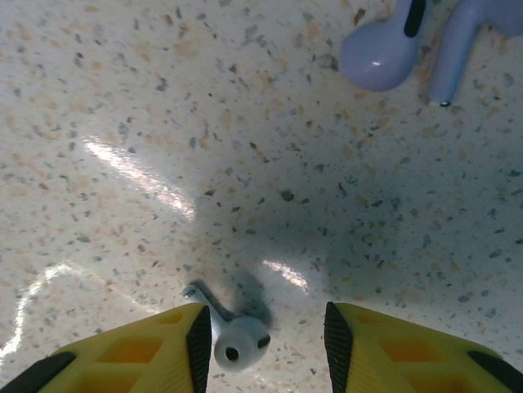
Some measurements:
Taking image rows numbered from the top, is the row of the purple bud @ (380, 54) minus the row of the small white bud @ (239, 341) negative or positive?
Negative.
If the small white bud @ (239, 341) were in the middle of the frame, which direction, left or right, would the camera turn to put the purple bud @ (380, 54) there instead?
Right.
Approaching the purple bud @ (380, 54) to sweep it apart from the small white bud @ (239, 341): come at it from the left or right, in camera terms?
Left.
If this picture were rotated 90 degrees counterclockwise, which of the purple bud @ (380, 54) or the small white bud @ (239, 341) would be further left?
The purple bud.
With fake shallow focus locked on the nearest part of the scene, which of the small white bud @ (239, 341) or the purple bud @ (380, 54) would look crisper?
The purple bud.
